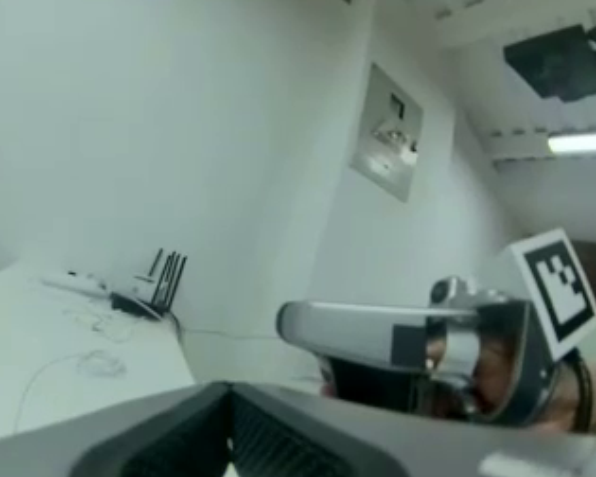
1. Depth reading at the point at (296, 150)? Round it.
It's about 4 feet away.
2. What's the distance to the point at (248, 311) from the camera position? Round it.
Somewhere near 4 feet.
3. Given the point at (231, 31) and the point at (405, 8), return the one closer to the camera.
Should be the point at (231, 31).
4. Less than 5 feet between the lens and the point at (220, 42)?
yes
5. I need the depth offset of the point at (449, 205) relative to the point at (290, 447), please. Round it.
It's 7 feet farther away.
